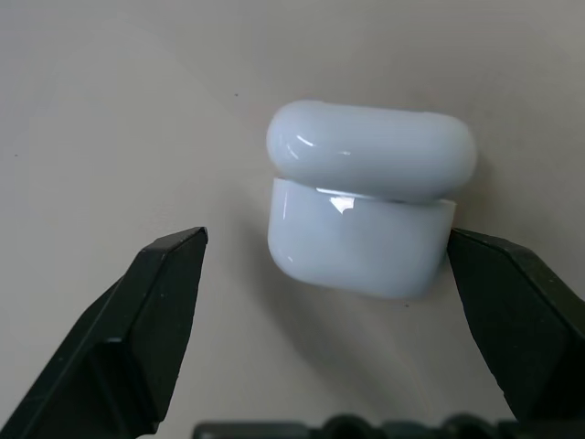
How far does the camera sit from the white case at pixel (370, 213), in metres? I'd estimate 0.084 metres.
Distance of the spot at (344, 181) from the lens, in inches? 3.2 inches.
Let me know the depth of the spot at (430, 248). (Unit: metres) The spot at (430, 248) sits about 0.085 metres away.
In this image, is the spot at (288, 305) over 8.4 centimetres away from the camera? yes
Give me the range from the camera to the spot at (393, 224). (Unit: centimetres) Maybe 8.4 centimetres.
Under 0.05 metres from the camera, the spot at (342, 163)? no
